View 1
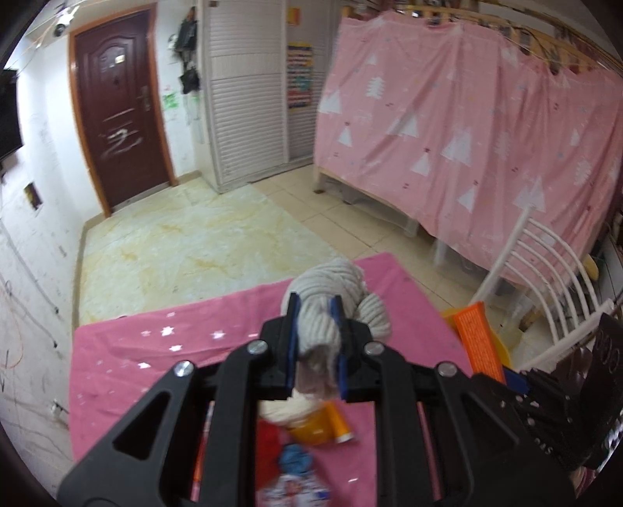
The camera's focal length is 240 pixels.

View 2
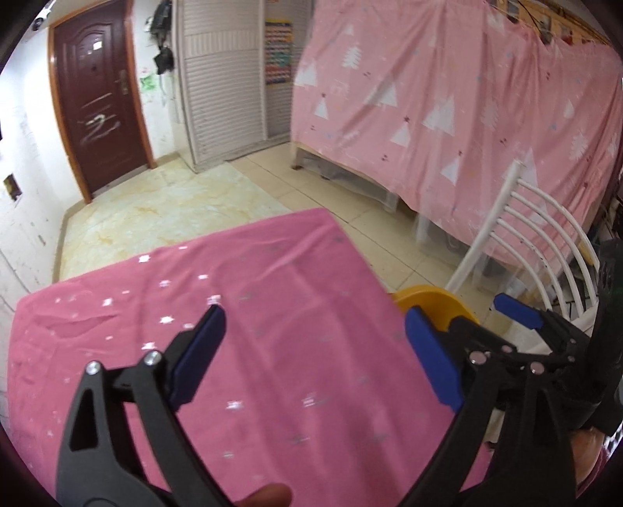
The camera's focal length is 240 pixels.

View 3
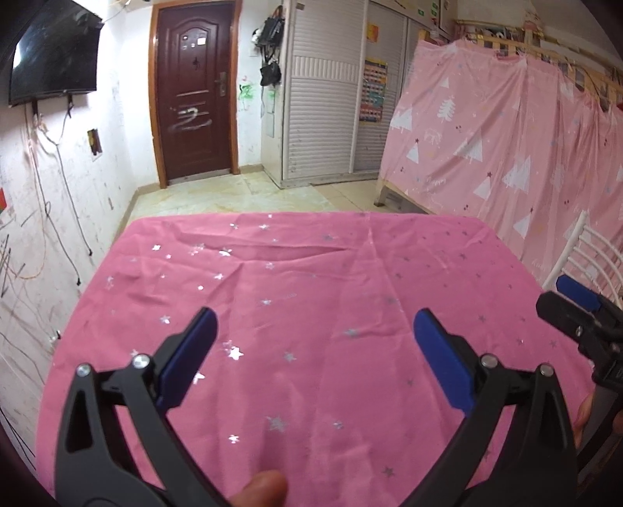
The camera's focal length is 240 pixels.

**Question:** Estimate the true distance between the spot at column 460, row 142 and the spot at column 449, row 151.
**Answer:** 103 mm.

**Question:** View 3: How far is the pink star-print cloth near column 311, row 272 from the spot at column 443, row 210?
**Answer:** 1525 mm.

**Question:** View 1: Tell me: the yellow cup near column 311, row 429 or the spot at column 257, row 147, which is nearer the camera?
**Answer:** The yellow cup near column 311, row 429.

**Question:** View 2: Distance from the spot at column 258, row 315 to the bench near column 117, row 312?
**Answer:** 167 mm.

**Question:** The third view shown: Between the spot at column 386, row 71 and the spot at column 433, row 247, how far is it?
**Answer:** 2526 mm.

